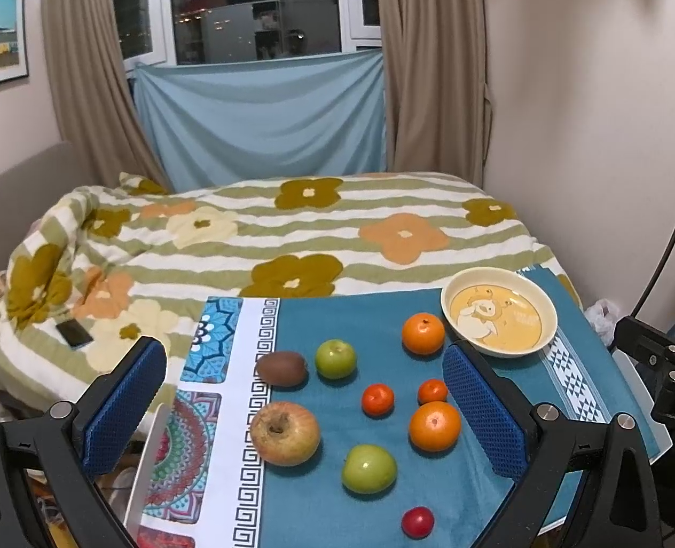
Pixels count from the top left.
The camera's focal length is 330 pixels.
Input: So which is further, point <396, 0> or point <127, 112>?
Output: Point <127, 112>.
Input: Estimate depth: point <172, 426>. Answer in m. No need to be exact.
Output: 0.34 metres.
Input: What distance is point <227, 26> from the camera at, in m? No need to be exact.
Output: 1.22 metres.
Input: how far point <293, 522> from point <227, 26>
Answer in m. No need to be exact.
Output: 1.82 metres.
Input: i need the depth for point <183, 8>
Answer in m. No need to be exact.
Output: 1.10 metres.
